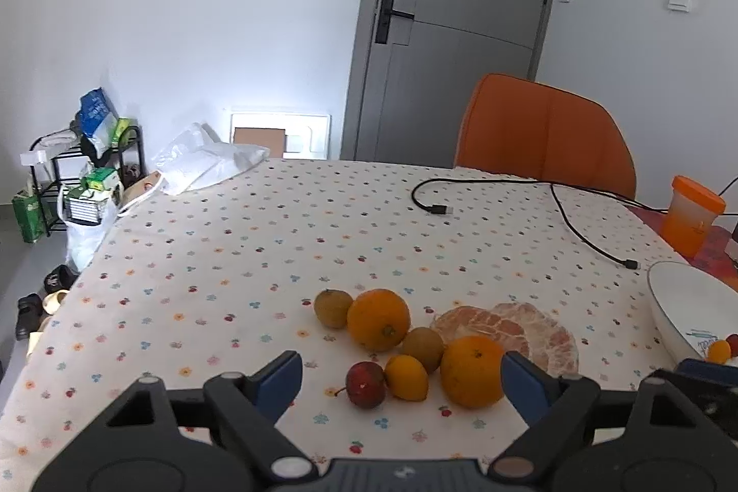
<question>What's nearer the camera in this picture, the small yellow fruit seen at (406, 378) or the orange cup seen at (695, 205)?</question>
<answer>The small yellow fruit.</answer>
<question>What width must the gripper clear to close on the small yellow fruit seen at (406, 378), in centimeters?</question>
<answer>Roughly 2.4cm.</answer>
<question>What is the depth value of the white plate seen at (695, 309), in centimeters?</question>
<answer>Roughly 33.0cm.</answer>
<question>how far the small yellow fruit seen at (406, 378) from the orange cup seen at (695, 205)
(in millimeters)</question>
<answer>Roughly 527mm.</answer>
